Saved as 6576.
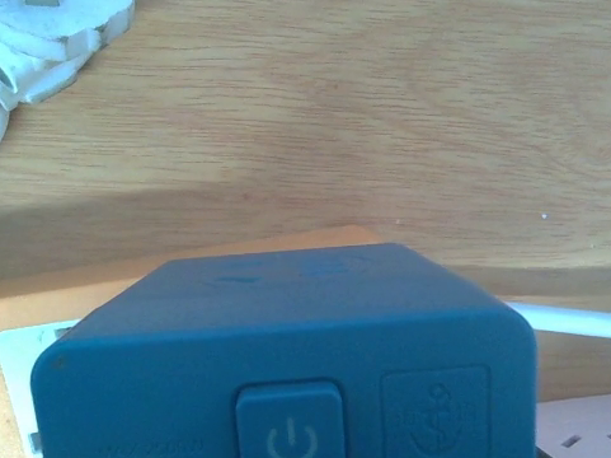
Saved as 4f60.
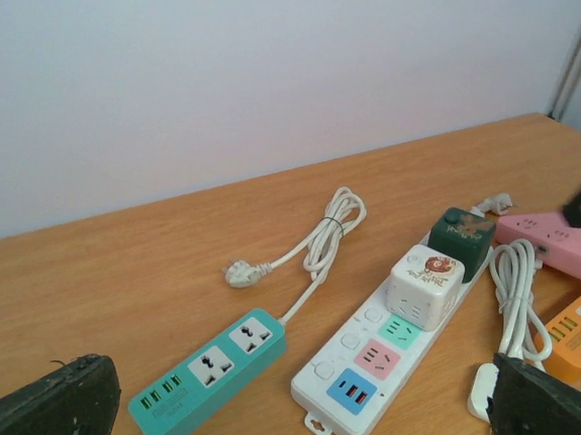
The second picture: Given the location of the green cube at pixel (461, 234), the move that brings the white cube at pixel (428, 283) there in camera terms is 5 cm to the right, 5 cm up and 5 cm forward.
